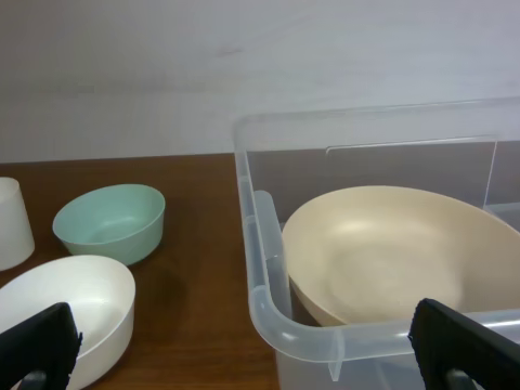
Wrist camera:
To center on the mint green bowl at (108,223), the arm must translate left.
The approach-axis offset between the TCP and the white bowl at (81,281) is 18 cm.
The remaining forward travel before the fingers are even with the container at (498,151) is 30 cm.
Measured against the claw, the container at (498,151) lies right.
Measured along the approach axis, the fingertips are short of the mint green bowl at (108,223) by 30 cm.
In the left-right direction, the white bowl at (81,281) is displaced from the claw by 15 cm to the left.
